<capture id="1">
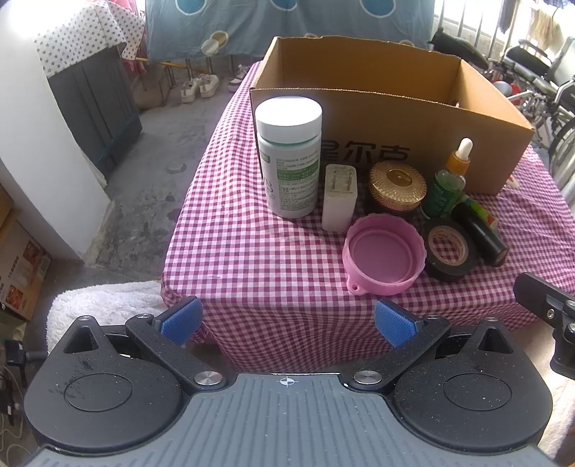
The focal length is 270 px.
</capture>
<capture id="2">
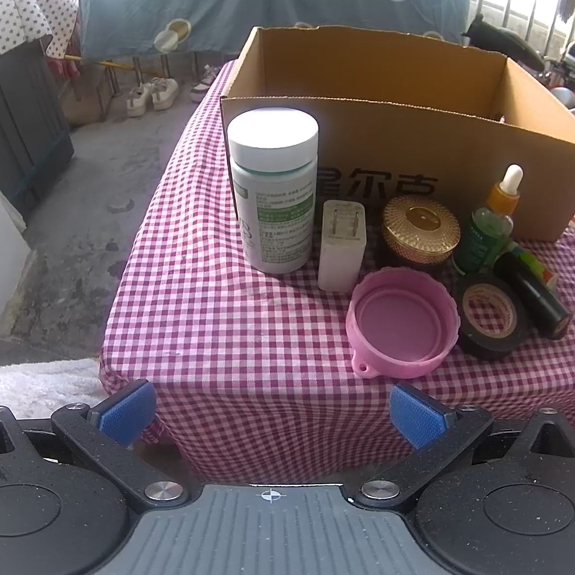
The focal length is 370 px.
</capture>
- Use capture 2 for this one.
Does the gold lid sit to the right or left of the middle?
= right
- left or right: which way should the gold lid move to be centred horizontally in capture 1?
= left
